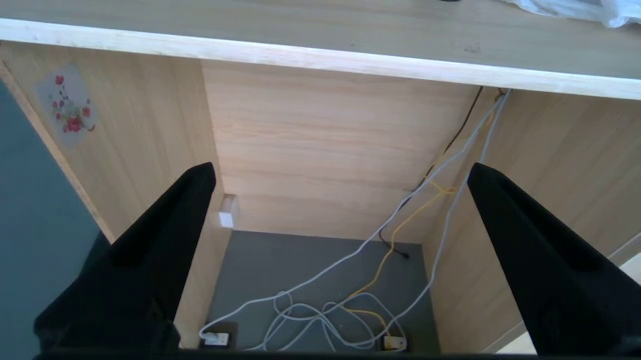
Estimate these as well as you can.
is the camera less than 400 mm away from the surface at 377,83 Answer: no
is the camera less than 240 mm away from the surface at 614,35 Answer: no
is the camera less than 400 mm away from the surface at 188,308 Answer: no
is the camera less than 120 mm away from the surface at 497,71 Answer: no
is the camera less than 180 mm away from the surface at 607,84 Answer: no
